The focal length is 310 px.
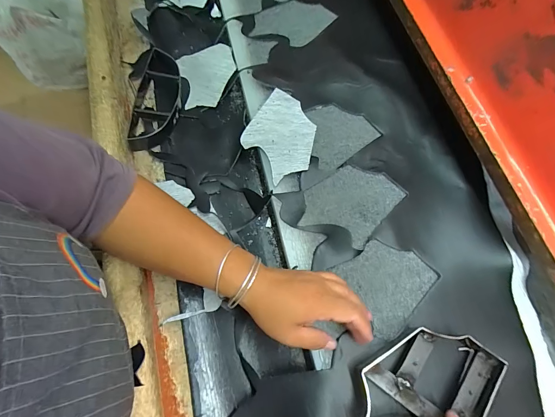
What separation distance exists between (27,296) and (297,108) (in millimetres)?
395

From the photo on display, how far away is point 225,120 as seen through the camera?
0.507 m

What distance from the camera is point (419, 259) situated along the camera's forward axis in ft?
1.295

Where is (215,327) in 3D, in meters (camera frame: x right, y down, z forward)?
(-0.078, 0.149, 0.385)

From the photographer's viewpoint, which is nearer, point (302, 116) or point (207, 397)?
point (207, 397)

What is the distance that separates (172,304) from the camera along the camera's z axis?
392 mm

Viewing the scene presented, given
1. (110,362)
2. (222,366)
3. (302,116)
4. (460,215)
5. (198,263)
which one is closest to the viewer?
(110,362)

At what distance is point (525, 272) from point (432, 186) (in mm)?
149

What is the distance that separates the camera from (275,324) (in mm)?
318

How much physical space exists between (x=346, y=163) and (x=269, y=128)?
4.91 inches

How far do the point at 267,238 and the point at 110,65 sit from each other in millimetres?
372

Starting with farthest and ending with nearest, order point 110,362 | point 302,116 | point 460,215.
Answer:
point 302,116 > point 460,215 > point 110,362

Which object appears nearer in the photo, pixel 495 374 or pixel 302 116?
pixel 495 374

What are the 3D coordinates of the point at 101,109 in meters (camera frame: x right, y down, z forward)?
(-0.254, -0.143, 0.443)

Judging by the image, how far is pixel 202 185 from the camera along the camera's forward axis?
0.454 meters

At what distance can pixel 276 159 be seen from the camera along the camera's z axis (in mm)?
442

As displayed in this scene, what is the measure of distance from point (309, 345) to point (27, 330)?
243 mm

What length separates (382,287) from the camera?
1.260 ft

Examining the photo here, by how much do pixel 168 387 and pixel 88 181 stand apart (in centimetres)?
25.0

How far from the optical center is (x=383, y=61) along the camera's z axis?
501mm

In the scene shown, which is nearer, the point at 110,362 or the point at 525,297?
the point at 110,362

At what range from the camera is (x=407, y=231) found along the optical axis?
0.407m

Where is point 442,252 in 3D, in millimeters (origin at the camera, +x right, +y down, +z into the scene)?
(213, 57, 395)
